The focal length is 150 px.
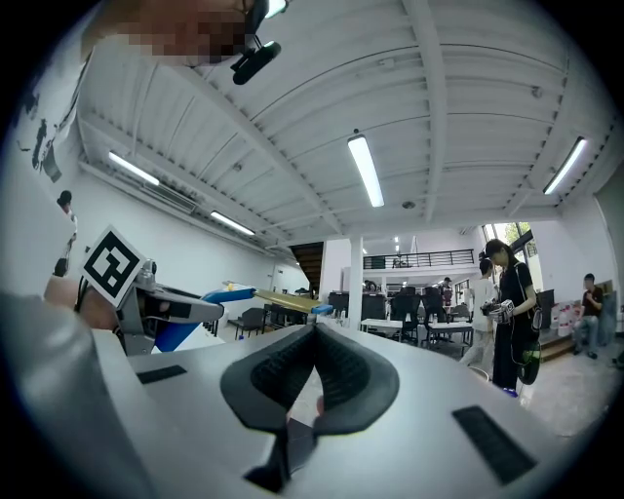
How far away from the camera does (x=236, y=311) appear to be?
4.776 metres

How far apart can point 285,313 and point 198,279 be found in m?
2.991

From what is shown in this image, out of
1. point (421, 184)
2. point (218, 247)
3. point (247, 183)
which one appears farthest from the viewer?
point (218, 247)

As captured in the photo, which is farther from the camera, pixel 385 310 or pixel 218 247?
pixel 218 247

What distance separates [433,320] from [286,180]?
12.432ft

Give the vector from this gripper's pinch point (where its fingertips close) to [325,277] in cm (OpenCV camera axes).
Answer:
(30.6, 70.4, 402.3)

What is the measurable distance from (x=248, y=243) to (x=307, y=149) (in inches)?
161.77

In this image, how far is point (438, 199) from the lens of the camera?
227.1cm

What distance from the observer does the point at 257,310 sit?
3103 millimetres

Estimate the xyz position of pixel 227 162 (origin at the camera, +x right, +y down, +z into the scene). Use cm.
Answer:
(-146.0, -148.8, 205.0)

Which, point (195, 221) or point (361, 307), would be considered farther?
point (195, 221)

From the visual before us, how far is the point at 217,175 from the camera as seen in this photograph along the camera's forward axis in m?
2.344

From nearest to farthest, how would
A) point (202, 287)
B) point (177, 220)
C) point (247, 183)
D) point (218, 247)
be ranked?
point (247, 183)
point (177, 220)
point (202, 287)
point (218, 247)

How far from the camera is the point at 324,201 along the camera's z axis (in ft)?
9.621

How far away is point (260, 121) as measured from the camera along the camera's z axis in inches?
56.26

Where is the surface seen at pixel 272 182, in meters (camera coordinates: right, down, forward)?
(-0.779, -1.259, 2.532)

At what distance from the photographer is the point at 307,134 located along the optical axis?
5.231 ft

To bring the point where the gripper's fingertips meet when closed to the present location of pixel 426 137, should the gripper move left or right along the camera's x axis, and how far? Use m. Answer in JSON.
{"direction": "right", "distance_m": 1.400}

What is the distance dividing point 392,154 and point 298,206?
2085 mm

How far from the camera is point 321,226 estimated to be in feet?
13.074

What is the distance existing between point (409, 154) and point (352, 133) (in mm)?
856

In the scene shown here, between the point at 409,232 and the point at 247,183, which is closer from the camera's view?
the point at 247,183

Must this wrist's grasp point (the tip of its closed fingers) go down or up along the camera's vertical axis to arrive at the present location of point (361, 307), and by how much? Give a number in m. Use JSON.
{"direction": "down", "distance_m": 1.205}

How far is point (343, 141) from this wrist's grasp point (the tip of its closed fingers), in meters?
2.160

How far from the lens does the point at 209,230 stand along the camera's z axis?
13.103 feet

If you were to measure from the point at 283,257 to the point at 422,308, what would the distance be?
17.078 feet

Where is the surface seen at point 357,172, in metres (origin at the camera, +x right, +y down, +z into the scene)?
(0.669, -1.235, 2.106)
